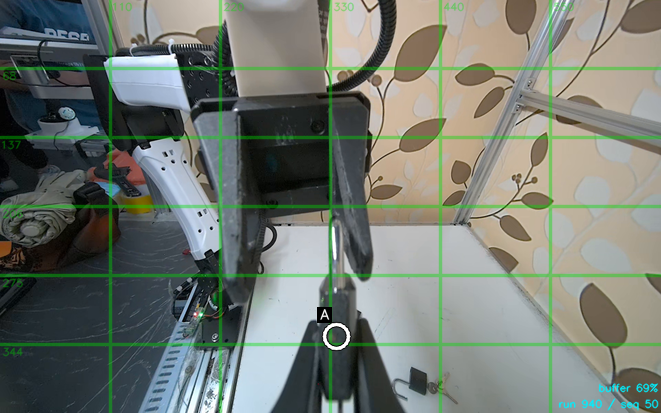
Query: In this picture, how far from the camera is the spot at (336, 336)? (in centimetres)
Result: approximately 7.0 centimetres
